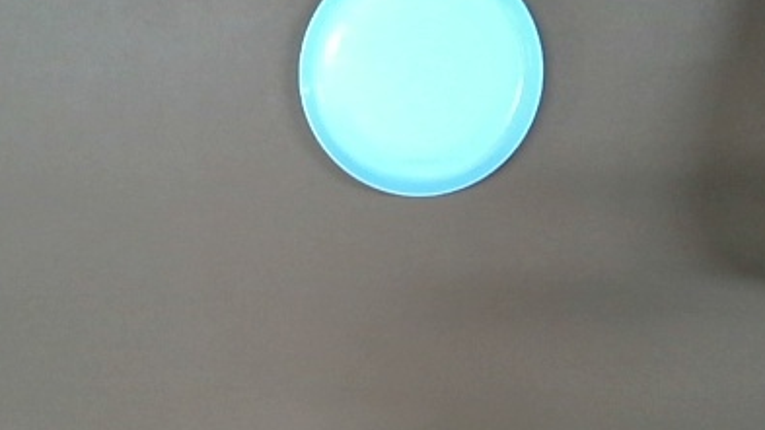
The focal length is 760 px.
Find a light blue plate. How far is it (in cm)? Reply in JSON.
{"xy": [423, 47], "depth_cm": 58.2}
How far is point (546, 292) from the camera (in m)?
0.62
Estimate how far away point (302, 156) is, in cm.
60.8
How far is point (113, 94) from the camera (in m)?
0.60
